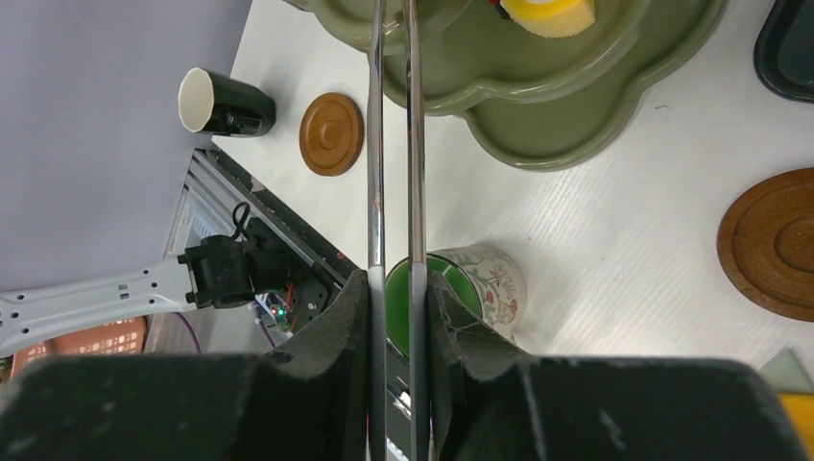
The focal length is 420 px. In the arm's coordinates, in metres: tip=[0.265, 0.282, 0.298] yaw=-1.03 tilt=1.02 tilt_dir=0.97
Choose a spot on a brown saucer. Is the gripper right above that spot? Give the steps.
Brown saucer: at (767, 225)
Going straight down, the gripper lands at: (578, 249)
Offset right in the picture ~ 0.134 m
Offset up in the picture ~ 0.021 m
Picture right, in the arm's axes = (cos(yaw), sin(yaw)) = (cos(-1.03), sin(-1.03)) = (0.515, -0.857)
Picture up, in the arm's axes = (-sin(yaw), cos(yaw)) = (0.857, 0.515)
Move = offset right * picture right + offset up * picture up = 0.134 * (0.515, -0.857) + 0.021 * (0.857, 0.515) = (0.087, -0.104) m
New position = tip + move = (0.265, 0.282) + (0.087, -0.104) = (0.352, 0.178) m
Distance to move = sqrt(0.087**2 + (-0.104)**2) = 0.136 m
Lined up (within 0.02 m)? 0.136 >= 0.02, so no
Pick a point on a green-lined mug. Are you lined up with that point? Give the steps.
Green-lined mug: at (479, 269)
Going straight down, the gripper lands at: (578, 249)
Offset right in the picture ~ -0.063 m
Offset up in the picture ~ -0.016 m
Picture right, in the arm's axes = (cos(yaw), sin(yaw)) = (cos(-1.03), sin(-1.03)) = (0.515, -0.857)
Picture up, in the arm's axes = (-sin(yaw), cos(yaw)) = (0.857, 0.515)
Move = offset right * picture right + offset up * picture up = -0.063 * (0.515, -0.857) + (-0.016) * (0.857, 0.515) = (-0.046, 0.046) m
New position = tip + move = (0.265, 0.282) + (-0.046, 0.046) = (0.219, 0.328) m
Distance to move = sqrt((-0.046)**2 + 0.046**2) = 0.065 m
Lined up (within 0.02 m)? 0.065 >= 0.02, so no
